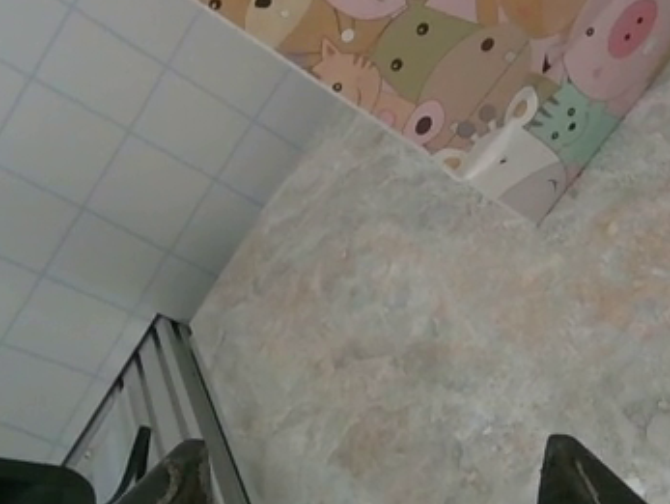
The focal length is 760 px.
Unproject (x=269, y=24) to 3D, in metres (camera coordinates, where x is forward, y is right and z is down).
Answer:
(0.282, -0.025, -0.086)

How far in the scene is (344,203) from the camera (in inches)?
21.32

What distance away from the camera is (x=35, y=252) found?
0.66m

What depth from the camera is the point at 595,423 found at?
30.1 cm

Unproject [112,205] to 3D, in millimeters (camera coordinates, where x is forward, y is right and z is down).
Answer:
(667, -194, -41)

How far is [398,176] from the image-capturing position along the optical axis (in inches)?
19.66

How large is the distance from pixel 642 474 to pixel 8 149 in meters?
0.54

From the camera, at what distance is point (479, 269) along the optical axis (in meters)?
0.40

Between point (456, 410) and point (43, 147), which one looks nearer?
point (456, 410)

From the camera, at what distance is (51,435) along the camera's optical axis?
72.9 cm

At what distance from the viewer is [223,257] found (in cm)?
72.3

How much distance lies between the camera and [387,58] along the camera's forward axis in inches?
11.90

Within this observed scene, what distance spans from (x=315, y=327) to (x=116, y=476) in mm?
253

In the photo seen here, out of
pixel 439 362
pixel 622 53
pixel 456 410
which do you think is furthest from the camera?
pixel 439 362

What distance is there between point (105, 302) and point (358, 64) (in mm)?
469

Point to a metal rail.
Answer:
(186, 429)

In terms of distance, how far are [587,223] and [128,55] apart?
42.5 cm

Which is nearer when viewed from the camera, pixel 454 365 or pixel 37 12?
pixel 454 365
